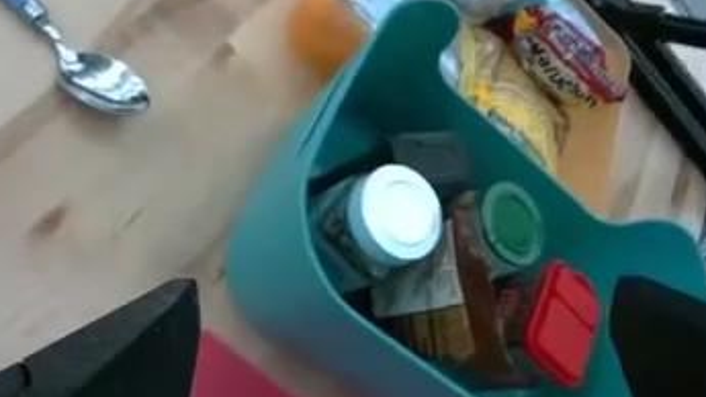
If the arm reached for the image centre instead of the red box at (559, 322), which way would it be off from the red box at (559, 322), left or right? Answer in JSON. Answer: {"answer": "left"}
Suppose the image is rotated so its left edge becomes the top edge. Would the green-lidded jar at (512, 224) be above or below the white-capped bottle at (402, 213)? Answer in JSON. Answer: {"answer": "below"}
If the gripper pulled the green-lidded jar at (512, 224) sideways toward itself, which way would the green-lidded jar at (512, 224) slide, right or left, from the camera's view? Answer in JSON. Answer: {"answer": "left"}
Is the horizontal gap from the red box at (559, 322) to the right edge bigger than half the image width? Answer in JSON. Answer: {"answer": "no"}
